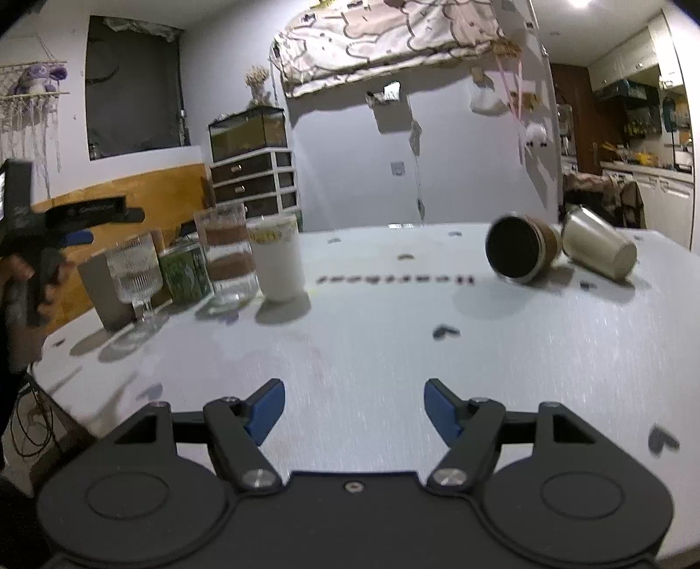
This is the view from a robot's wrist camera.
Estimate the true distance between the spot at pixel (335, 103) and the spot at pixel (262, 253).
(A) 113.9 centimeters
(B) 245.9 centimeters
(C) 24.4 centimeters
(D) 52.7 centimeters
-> A
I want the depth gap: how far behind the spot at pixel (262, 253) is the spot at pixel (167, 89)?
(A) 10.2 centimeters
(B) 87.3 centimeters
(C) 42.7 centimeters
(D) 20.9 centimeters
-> B
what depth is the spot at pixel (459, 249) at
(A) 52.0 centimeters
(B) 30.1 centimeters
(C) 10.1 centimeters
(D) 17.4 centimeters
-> A
